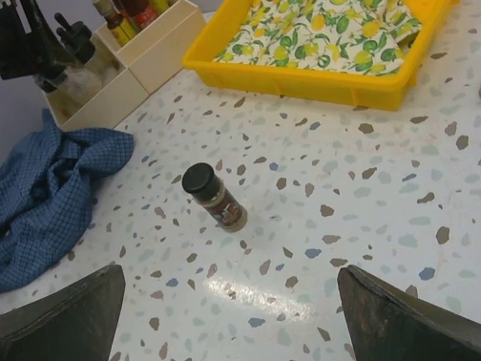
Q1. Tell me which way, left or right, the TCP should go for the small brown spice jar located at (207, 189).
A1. left

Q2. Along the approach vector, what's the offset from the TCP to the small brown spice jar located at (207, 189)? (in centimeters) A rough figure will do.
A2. 22

